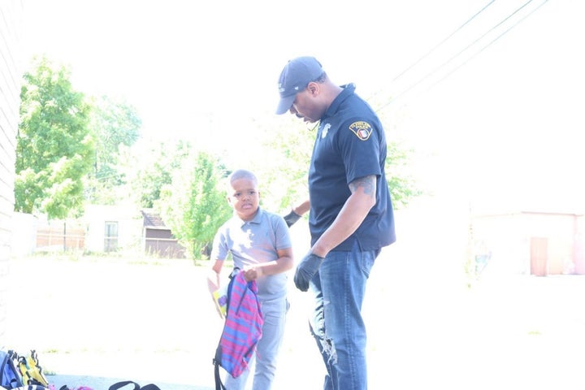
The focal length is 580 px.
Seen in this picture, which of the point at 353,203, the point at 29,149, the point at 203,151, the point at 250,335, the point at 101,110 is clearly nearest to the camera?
the point at 353,203

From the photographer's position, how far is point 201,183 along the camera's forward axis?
3922 cm

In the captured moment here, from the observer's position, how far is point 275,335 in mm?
3541

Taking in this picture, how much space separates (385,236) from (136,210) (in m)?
52.6

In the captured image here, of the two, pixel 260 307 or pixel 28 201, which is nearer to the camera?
pixel 260 307

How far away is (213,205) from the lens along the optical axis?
39.2 m

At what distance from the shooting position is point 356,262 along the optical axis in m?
2.76

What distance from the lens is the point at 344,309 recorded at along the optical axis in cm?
268

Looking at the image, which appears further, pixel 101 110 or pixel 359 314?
pixel 101 110

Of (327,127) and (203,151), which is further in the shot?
(203,151)

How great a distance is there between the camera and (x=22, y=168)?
3353cm

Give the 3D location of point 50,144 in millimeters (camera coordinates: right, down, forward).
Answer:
(-13700, -2878, 32812)

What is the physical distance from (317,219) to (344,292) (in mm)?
468

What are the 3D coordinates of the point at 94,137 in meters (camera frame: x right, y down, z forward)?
(-12.26, -3.55, 35.88)

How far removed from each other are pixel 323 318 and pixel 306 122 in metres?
1.08

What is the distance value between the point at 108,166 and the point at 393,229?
207 ft

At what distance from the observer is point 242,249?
3637 millimetres

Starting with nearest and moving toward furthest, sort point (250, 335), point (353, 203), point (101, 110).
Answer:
point (353, 203) < point (250, 335) < point (101, 110)

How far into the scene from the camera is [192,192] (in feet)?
128

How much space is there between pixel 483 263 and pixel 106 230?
140 feet

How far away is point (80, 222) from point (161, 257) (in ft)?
32.0

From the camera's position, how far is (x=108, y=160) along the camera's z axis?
207ft

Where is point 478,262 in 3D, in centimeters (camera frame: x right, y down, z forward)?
(468, 171, 1459)
